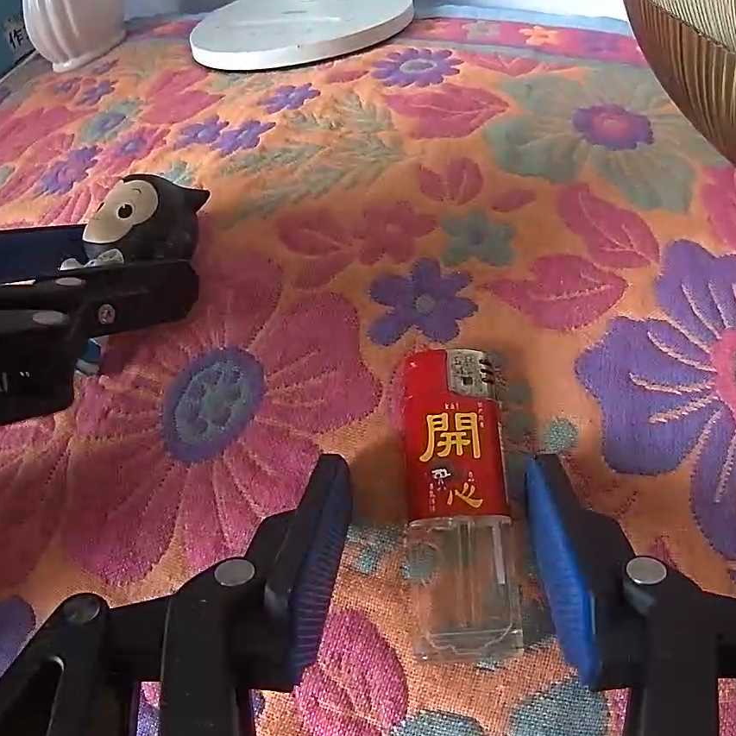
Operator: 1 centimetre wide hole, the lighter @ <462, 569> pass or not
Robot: no
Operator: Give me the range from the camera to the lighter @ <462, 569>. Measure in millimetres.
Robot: 111
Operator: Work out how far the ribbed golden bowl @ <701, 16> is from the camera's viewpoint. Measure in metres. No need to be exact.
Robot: 0.26
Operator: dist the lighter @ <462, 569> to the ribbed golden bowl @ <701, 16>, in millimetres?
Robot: 336
